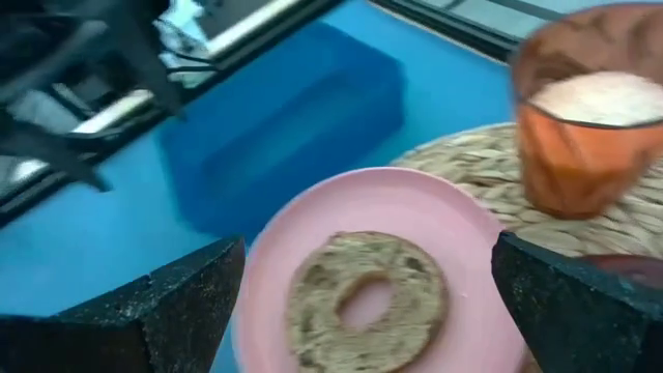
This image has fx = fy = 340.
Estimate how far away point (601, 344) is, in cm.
6.7
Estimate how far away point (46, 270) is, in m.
0.445
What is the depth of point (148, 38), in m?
0.217
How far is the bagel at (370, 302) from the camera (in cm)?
23.8
